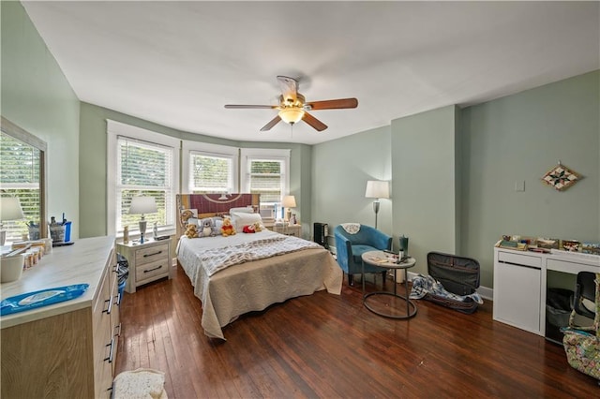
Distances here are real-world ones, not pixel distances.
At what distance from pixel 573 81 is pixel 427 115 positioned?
1.39 meters

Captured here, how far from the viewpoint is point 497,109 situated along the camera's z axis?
2885 millimetres

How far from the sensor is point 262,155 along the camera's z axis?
5.18 m

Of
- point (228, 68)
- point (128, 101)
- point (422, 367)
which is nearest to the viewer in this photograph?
point (422, 367)

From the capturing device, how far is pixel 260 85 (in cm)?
249

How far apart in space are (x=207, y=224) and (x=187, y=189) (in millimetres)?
963

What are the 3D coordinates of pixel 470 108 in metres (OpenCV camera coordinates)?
(2.40, -1.29, 3.12)

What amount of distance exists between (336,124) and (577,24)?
8.91ft

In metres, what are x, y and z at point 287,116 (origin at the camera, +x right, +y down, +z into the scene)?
(-0.14, -0.90, 2.40)

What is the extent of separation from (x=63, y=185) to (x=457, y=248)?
4823 millimetres

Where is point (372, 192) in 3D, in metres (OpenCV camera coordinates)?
(1.24, -0.12, 3.79)

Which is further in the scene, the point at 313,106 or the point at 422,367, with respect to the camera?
the point at 313,106

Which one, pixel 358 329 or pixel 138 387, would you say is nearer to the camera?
pixel 138 387

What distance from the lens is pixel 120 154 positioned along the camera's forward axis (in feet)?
11.4

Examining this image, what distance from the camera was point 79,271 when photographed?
131cm

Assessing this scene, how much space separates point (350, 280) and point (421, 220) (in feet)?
4.69

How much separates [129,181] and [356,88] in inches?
146

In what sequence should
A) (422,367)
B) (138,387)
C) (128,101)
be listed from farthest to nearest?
(128,101) → (422,367) → (138,387)

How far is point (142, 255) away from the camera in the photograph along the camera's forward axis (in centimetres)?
321

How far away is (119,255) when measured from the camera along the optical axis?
290 centimetres

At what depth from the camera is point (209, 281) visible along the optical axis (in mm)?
2193

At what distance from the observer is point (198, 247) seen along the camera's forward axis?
3.12 meters

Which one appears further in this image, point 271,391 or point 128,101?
point 128,101
